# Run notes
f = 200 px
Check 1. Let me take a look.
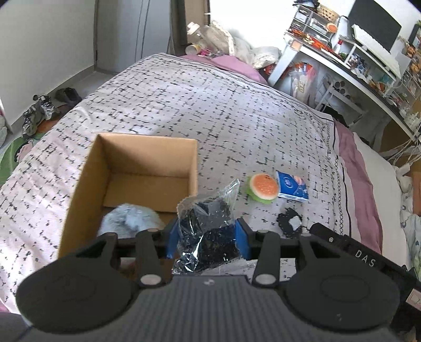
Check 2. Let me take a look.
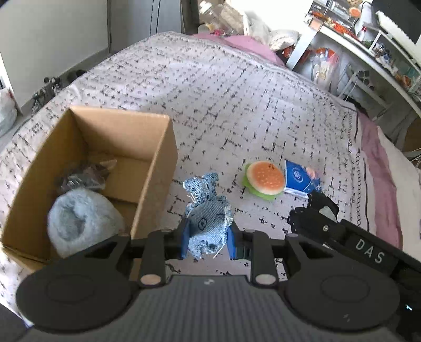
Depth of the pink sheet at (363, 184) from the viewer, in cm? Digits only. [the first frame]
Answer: 44.8
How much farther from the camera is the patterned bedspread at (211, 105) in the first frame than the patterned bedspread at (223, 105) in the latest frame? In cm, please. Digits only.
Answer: 13.1
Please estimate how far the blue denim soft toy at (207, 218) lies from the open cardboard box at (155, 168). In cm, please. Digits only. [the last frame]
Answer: 7.2
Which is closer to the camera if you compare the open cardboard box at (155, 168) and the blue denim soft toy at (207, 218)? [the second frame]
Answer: blue denim soft toy
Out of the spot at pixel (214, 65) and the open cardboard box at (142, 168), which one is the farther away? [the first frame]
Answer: spot at pixel (214, 65)
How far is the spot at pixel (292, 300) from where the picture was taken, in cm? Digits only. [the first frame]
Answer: 4.7
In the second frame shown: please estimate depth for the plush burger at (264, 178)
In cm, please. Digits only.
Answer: 25.9
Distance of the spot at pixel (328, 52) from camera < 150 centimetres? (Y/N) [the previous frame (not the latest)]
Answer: Y
